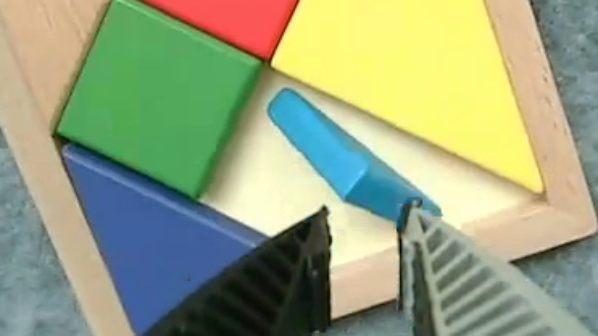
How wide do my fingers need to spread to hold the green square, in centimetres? about 3.5 cm
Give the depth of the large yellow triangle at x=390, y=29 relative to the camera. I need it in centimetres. about 15.9 cm
